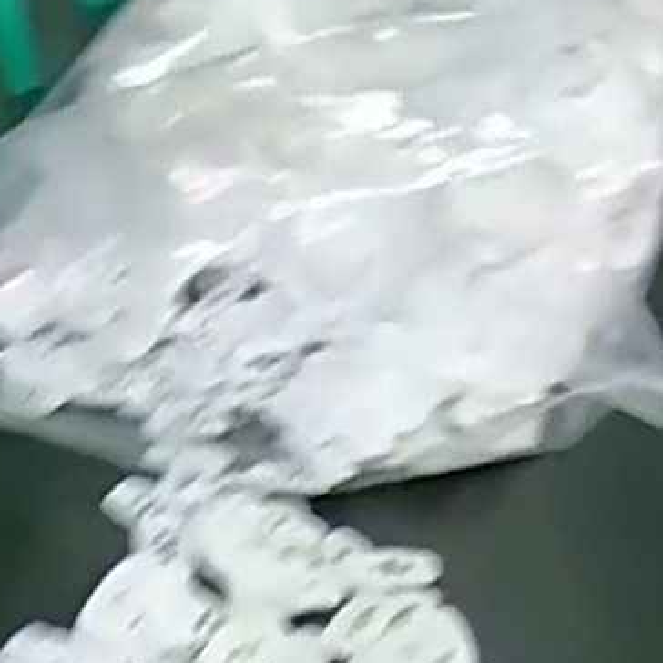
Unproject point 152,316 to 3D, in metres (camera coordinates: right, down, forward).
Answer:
(-0.074, -0.006, 0.500)

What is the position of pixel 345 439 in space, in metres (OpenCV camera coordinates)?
(0.005, 0.039, 0.434)

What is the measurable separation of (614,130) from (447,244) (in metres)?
0.104

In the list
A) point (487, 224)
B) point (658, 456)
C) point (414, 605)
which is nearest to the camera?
point (414, 605)

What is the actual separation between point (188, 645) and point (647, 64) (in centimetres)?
35.1

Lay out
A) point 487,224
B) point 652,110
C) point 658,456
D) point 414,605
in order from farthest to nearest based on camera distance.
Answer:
point 652,110 > point 487,224 > point 658,456 > point 414,605

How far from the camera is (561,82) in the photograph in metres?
0.555

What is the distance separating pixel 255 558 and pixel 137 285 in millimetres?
148

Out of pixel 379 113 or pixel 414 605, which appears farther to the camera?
pixel 379 113

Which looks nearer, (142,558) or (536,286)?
(142,558)

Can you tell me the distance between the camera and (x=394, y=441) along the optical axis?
43.1 cm

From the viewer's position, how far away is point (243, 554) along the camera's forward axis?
0.404m

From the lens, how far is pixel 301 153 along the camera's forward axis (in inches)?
20.81

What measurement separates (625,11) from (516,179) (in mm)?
152

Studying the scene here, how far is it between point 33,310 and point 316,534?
0.178 meters

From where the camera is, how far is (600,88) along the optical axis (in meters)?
0.551

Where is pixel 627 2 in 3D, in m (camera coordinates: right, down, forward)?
(0.145, -0.161, 0.614)

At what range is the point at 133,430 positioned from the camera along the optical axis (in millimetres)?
459

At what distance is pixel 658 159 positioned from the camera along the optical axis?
1.699 ft

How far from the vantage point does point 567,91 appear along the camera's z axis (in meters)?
0.552

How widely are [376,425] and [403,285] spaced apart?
6.4cm

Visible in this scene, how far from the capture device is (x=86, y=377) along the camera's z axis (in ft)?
1.564

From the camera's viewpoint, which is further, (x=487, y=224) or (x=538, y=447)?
(x=487, y=224)
